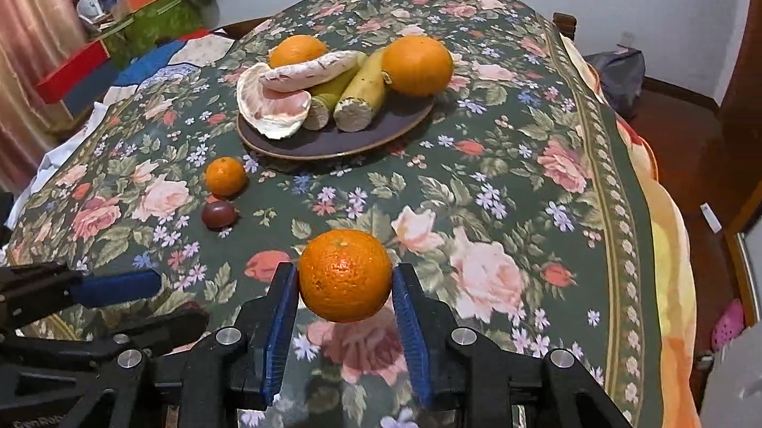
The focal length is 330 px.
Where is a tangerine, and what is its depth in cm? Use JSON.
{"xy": [345, 275], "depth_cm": 11.3}
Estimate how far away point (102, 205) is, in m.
0.26
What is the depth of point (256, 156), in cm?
29.7
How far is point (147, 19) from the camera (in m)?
1.24
